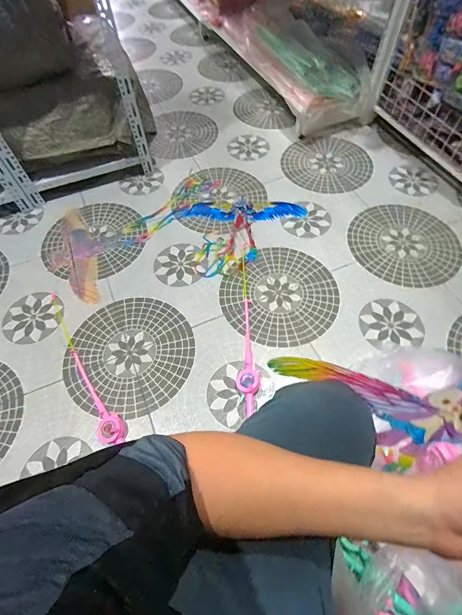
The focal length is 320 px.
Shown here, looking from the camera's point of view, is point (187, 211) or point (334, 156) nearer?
point (187, 211)

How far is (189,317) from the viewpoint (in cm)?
100.4

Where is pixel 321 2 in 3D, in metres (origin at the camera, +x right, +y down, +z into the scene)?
(0.447, -1.500, 1.583)

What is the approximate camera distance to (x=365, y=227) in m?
1.157

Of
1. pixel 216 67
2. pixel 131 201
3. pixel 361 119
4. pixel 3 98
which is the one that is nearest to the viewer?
pixel 3 98

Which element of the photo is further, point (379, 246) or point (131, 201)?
point (131, 201)

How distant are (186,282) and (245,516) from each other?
2.714 ft

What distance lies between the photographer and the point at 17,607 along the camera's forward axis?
14.3 centimetres

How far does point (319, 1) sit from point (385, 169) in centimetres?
99.5

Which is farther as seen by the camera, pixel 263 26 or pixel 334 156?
pixel 263 26

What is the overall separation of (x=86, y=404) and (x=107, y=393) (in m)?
0.060

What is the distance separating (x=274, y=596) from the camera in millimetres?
328

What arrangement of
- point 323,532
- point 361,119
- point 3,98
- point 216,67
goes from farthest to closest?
point 216,67
point 361,119
point 3,98
point 323,532

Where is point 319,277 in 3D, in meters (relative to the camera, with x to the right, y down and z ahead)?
(0.291, -0.098, 1.058)

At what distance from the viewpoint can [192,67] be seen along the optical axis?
1818 mm

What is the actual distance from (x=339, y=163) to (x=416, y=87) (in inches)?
13.85

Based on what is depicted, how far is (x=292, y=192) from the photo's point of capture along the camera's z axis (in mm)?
1272

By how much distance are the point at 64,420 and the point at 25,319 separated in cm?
36.8

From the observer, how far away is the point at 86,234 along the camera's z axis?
3.866 feet

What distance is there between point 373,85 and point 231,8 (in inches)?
38.60

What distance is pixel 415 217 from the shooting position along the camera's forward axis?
1.179 meters

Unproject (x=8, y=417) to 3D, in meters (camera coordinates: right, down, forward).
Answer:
(-0.596, 0.296, 0.862)

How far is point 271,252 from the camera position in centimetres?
112.4
